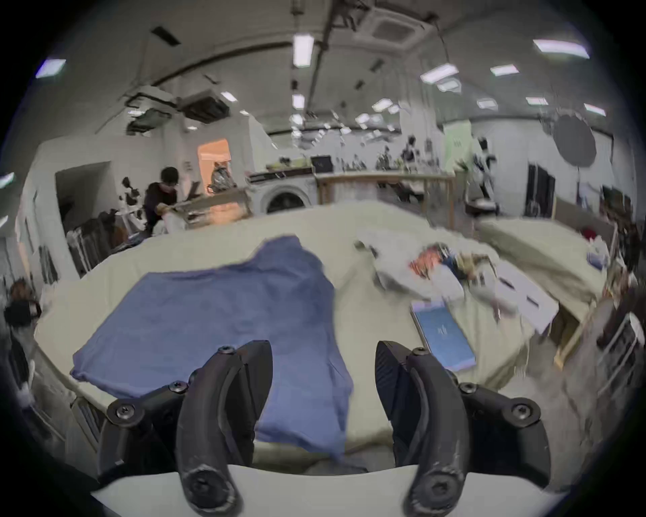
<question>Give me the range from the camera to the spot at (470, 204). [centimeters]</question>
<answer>Around 288.7 cm.</answer>
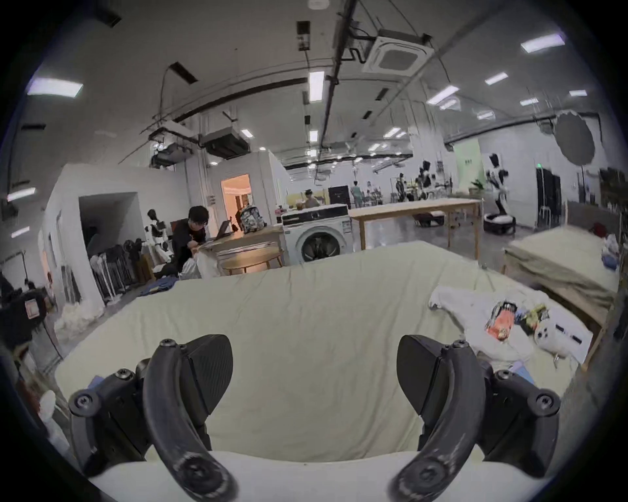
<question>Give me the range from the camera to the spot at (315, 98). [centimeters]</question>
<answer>Around 346.8 cm.</answer>
